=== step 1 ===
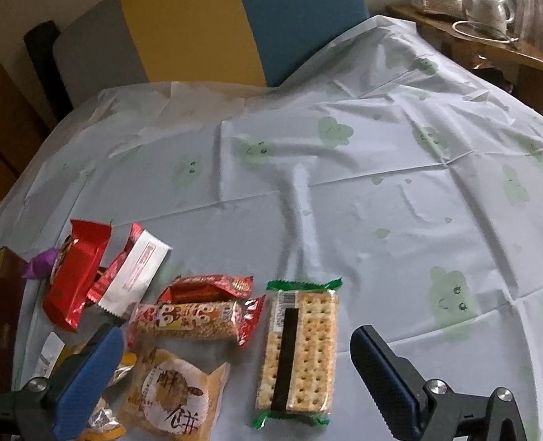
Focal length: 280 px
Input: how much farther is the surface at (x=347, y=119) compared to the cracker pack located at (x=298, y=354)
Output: 0.178 metres.
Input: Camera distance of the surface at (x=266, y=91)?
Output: 0.789 metres.
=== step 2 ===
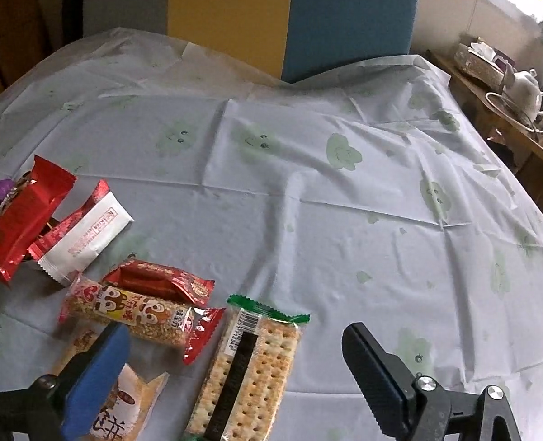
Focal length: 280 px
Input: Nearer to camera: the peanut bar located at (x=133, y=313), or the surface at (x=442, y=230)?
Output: The peanut bar located at (x=133, y=313).
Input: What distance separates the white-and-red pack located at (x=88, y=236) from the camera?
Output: 0.183 metres.
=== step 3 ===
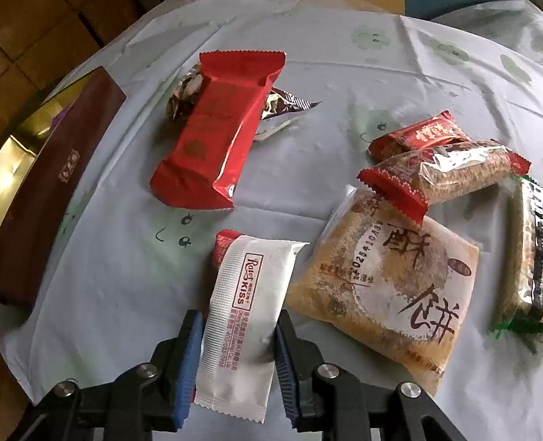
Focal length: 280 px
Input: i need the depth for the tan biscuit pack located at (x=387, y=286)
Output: 0.104 metres.
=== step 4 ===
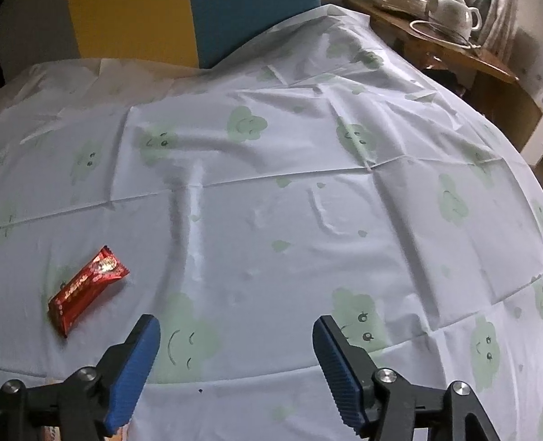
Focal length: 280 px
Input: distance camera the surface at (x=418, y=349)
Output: 0.172 metres.
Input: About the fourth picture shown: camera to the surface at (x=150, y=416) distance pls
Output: 0.138 metres.
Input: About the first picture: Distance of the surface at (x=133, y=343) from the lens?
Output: 0.193 metres.
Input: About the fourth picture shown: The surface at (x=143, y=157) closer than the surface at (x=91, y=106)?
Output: Yes.
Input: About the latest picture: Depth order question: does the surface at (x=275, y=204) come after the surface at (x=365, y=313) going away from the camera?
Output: Yes.
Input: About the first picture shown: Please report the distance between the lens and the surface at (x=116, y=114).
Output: 0.645 metres.
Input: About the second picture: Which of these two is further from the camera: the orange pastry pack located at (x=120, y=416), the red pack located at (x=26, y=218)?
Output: The red pack.
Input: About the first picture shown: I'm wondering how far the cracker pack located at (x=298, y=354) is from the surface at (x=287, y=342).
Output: 0.012 metres.
